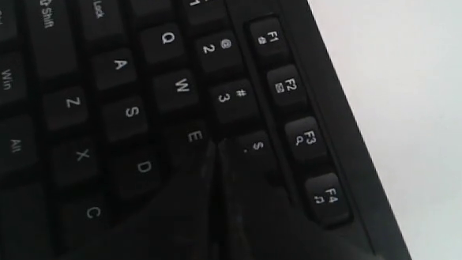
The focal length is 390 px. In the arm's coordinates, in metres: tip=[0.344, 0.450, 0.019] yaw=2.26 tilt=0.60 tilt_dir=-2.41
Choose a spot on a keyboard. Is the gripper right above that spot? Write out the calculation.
Keyboard: at (121, 63)
Where the gripper would land: (216, 187)
Error right in the image ≈ -0.036 m
Error up in the image ≈ 0.043 m
Image right, in the arm's axes = (cos(yaw), sin(yaw)) = (cos(2.26), sin(2.26)) = (-0.636, 0.772)
Image up, in the arm's axes = (-sin(yaw), cos(yaw)) = (-0.772, -0.636)
Move = error right * image right + error up * image up = -0.036 * (-0.636, 0.772) + 0.043 * (-0.772, -0.636) = (-0.010, -0.055) m
Goal = tip + move = (0.344, 0.450) + (-0.010, -0.055) = (0.334, 0.395) m
Length of the move = sqrt((-0.010)^2 + (-0.055)^2) = 0.056 m
Lined up (within 0.02 m)? 0.056 >= 0.02, so no
